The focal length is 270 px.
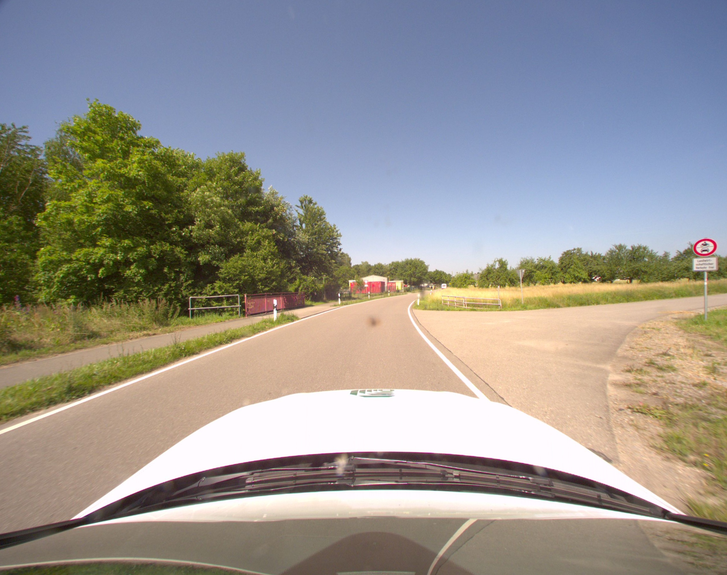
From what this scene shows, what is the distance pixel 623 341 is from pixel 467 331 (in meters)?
3.97

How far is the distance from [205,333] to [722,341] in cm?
1483

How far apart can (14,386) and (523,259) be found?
8424 cm

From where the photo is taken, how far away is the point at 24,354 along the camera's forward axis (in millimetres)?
6180

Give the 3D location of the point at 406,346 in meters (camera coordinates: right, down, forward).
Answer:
(0.99, 1.56, 7.11)

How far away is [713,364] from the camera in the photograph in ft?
16.6

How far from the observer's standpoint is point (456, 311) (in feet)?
57.8

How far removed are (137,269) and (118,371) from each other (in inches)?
495

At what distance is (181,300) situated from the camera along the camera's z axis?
52.0 ft

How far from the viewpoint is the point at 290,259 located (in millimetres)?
28890

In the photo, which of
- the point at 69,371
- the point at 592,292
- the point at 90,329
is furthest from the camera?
the point at 592,292

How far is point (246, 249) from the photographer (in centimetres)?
1904

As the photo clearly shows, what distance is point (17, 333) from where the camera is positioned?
262 inches

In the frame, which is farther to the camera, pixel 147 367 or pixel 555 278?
pixel 555 278

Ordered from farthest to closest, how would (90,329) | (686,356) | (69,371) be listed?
(90,329)
(686,356)
(69,371)

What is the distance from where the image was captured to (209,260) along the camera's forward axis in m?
17.3

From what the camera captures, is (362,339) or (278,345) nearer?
(278,345)

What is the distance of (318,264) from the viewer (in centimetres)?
3441

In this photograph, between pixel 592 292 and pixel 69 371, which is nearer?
pixel 69 371

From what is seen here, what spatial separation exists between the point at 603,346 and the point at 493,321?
216 inches

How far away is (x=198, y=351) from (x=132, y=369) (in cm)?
169

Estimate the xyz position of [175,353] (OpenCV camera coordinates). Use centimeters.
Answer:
(-436, 149, 613)

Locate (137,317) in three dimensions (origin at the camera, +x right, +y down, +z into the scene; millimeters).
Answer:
(-8909, 1196, 10476)
